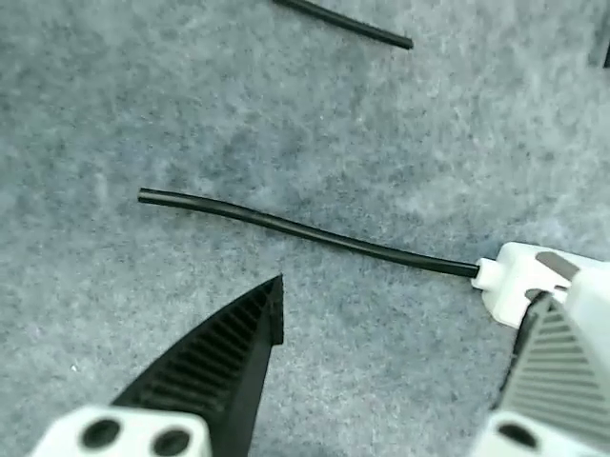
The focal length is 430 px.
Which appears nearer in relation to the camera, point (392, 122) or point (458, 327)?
point (392, 122)

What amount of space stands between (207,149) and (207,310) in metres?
0.067

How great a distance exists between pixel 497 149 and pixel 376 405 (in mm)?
119

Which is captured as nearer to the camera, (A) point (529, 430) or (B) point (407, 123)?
(A) point (529, 430)

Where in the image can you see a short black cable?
[294,228]

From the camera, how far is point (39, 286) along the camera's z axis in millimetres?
178

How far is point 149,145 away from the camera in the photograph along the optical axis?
15.7 cm

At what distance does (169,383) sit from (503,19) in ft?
0.473

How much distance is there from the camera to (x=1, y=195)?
166 millimetres

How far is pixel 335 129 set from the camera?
15.3cm

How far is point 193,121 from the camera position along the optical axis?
153 millimetres

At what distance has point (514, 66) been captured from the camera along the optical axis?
0.144 m

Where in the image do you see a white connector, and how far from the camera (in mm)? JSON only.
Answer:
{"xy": [519, 281], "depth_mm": 148}

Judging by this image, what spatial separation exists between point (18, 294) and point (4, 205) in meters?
0.039

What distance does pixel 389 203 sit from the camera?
0.161 metres

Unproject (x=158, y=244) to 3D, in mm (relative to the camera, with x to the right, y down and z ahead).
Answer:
(-58, 6, 170)

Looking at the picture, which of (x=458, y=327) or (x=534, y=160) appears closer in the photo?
(x=534, y=160)

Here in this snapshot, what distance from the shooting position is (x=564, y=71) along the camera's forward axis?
144mm

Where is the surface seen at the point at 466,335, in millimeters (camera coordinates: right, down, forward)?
(66, 44, 178)
